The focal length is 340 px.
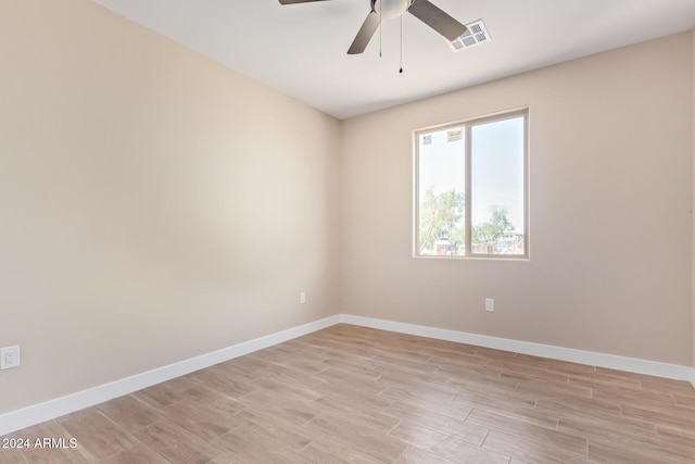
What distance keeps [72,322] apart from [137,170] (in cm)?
111

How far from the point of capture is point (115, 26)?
2.38m

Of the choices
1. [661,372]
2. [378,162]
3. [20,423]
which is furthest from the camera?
[378,162]

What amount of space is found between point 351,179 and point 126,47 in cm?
272

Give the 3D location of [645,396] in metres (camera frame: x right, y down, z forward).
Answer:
(2.07, 1.14, 2.33)

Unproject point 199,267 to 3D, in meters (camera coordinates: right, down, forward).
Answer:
(-1.28, 0.31, 2.89)

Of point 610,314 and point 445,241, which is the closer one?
point 610,314

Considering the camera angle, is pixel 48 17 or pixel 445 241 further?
pixel 445 241

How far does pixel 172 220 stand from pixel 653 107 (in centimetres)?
398

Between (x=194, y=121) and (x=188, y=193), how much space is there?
63 cm

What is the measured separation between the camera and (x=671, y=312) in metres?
2.64

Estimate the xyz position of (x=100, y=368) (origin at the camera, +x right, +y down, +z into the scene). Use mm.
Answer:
(-1677, 929, 2277)

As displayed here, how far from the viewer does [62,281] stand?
2127 millimetres

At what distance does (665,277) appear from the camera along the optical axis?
2658mm

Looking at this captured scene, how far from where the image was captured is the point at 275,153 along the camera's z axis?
364 cm

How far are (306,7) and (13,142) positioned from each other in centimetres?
198

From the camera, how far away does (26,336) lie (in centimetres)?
199

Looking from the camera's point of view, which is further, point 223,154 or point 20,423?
point 223,154

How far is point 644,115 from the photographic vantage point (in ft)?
8.96

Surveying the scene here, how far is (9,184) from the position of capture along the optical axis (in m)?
1.93

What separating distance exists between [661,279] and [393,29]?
289 cm

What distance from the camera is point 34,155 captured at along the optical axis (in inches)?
79.6

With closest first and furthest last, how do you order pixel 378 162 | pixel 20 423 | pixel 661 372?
pixel 20 423
pixel 661 372
pixel 378 162
